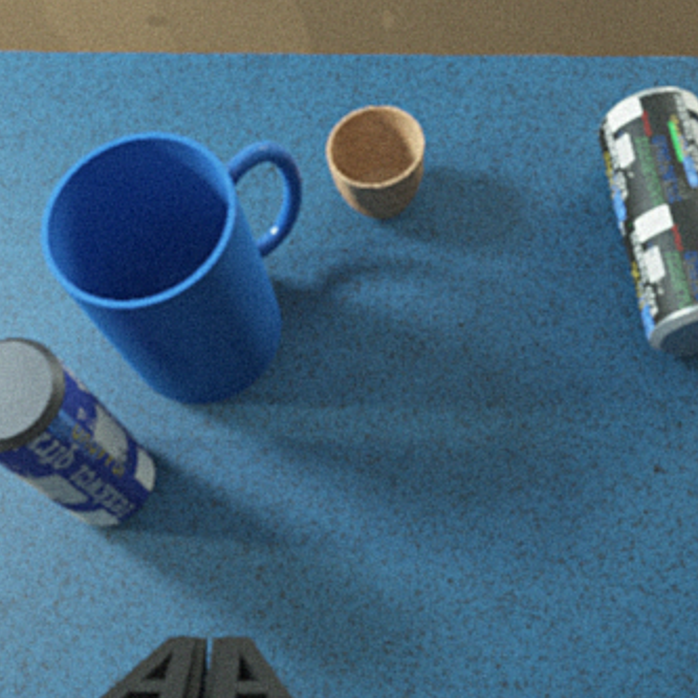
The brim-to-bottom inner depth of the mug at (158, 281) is 4.6 inches.
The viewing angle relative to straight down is 26 degrees.
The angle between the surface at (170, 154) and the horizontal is 90 degrees.
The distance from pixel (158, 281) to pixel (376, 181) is 5.6 inches.
